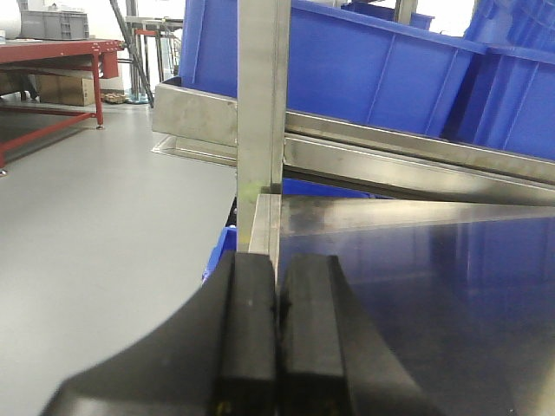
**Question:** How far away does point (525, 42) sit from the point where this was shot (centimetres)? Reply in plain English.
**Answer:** The picture puts point (525, 42) at a depth of 62.0 cm.

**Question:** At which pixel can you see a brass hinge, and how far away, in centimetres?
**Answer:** This image doesn't seem to have a brass hinge in it.

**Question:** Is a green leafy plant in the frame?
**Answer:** nope

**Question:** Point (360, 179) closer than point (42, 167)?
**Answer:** yep

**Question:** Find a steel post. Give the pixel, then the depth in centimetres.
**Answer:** (261, 104), 54.1 cm

